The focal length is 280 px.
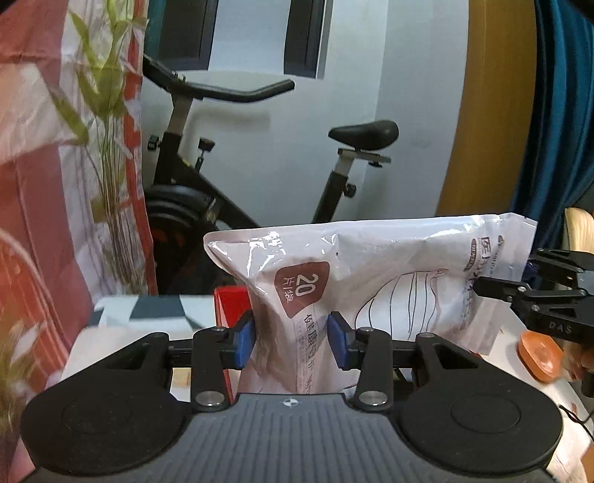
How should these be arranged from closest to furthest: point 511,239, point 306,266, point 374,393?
point 374,393 → point 306,266 → point 511,239

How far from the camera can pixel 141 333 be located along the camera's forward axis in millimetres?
413

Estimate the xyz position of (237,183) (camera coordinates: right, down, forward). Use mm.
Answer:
(-235, -292, 1167)

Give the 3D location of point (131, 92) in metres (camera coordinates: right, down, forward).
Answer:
(-0.400, -0.395, 0.525)

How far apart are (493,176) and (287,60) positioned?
0.993 meters

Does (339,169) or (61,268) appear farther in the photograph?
(339,169)

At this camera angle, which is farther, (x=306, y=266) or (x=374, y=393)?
(x=306, y=266)

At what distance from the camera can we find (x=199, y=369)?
2.78 inches

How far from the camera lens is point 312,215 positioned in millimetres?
1301

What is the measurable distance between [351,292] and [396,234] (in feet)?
0.154

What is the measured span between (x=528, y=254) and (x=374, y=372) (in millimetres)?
235

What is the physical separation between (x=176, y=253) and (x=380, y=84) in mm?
1126

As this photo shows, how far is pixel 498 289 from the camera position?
19.3cm

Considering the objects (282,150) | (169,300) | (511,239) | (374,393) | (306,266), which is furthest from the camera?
(282,150)

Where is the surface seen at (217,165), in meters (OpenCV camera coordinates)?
(-0.317, -0.364, 1.111)

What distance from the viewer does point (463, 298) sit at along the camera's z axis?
20.7cm

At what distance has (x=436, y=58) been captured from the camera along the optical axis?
67.2 cm

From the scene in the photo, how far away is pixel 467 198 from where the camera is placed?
0.707 meters

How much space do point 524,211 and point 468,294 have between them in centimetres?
87.7

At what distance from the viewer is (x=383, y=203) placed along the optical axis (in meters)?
1.120

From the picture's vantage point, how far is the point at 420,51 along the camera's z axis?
2.429 feet

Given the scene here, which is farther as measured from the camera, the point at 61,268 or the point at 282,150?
the point at 282,150

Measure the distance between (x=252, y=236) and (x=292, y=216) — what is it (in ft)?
3.857
